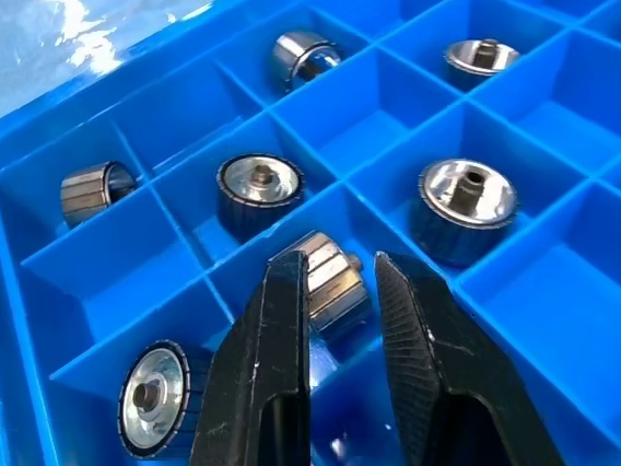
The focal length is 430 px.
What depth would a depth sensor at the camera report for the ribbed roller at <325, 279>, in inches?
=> About 4.8 in
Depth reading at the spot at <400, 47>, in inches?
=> About 7.1 in
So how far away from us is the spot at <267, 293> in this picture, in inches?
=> About 3.1 in
